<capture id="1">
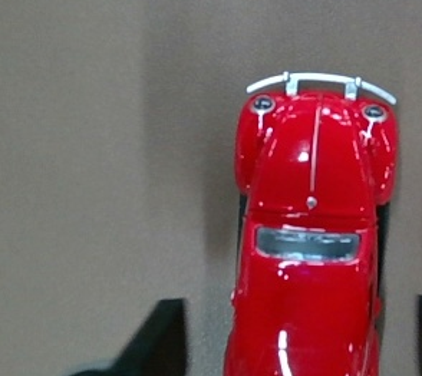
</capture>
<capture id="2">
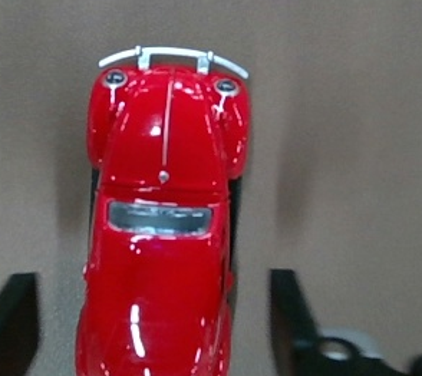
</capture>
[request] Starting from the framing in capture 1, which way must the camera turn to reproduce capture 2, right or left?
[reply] right
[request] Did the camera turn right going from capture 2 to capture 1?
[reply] no
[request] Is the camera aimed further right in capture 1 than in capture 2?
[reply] no
